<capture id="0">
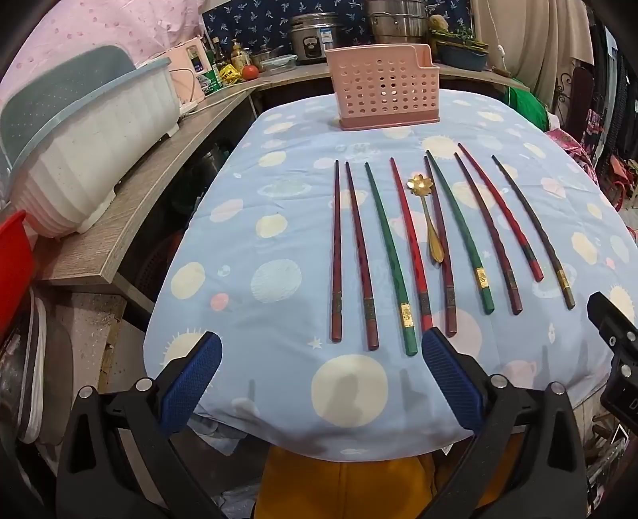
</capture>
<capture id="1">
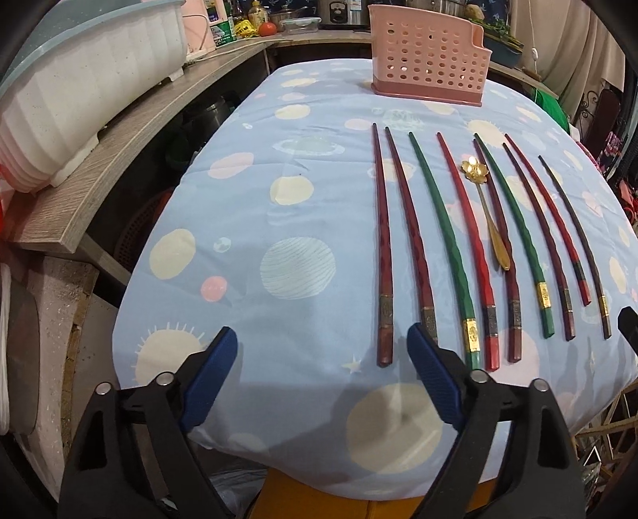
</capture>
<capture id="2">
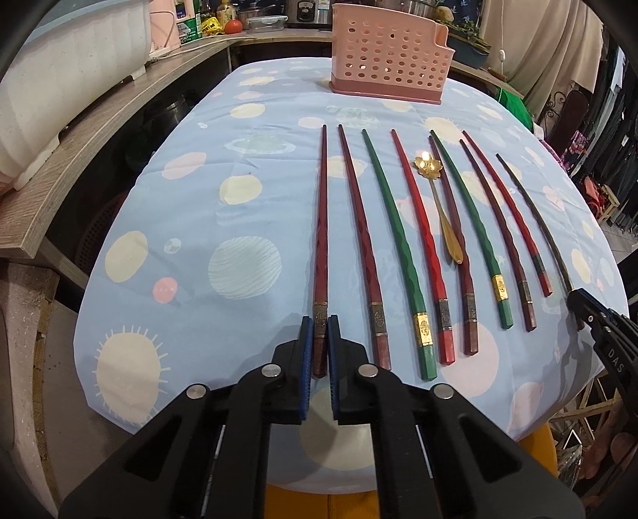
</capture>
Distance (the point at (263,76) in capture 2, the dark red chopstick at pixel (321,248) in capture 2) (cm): 39.5
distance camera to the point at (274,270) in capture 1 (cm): 15.5
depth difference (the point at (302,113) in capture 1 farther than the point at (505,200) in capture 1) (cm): 9.7
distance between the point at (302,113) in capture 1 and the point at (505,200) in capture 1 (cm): 24.9
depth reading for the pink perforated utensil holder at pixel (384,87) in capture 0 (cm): 31.3
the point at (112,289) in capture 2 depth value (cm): 13.4
